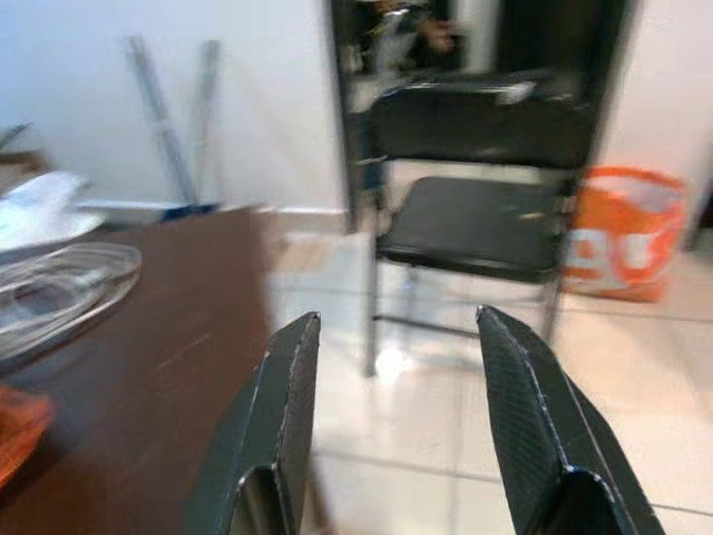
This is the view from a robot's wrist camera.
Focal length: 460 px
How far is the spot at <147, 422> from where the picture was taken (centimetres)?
30.3

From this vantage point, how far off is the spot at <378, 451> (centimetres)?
100.1

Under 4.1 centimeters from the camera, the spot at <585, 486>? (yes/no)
No

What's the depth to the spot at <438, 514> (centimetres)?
88.0

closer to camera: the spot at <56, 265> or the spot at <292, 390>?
spot at <292, 390>

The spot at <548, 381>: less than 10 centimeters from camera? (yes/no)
Yes

